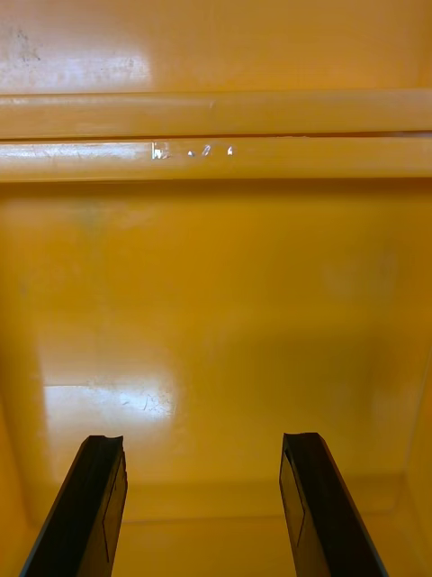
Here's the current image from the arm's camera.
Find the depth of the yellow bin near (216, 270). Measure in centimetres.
It's about 21.9 cm away.
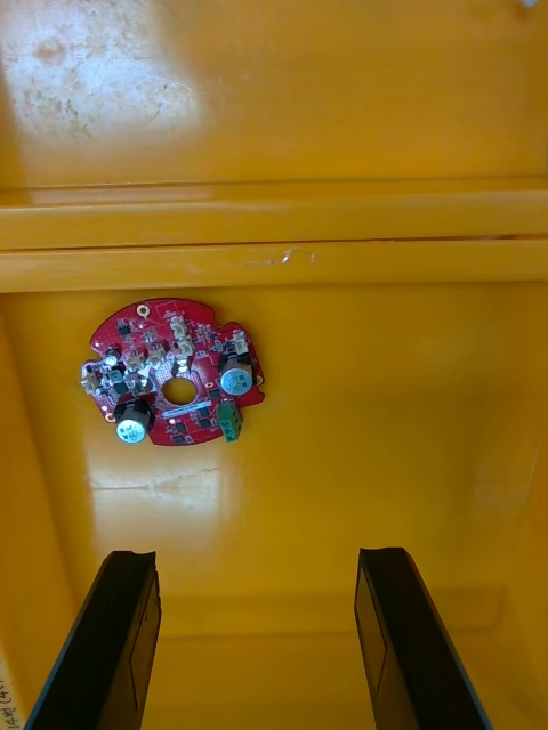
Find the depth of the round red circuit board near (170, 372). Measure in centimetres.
It's about 23.4 cm away.
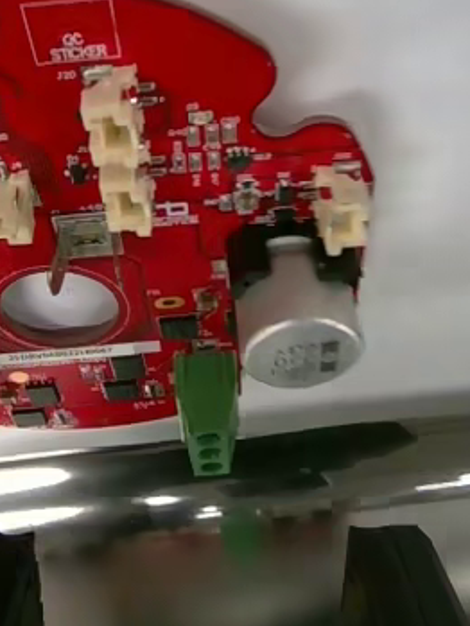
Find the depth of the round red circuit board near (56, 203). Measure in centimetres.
It's about 8.9 cm away.
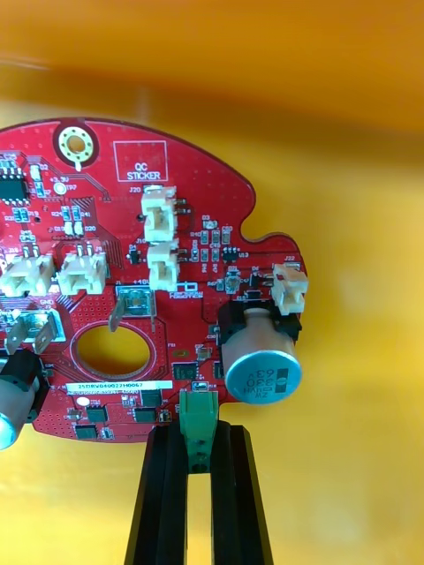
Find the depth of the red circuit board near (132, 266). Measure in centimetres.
It's about 8.5 cm away.
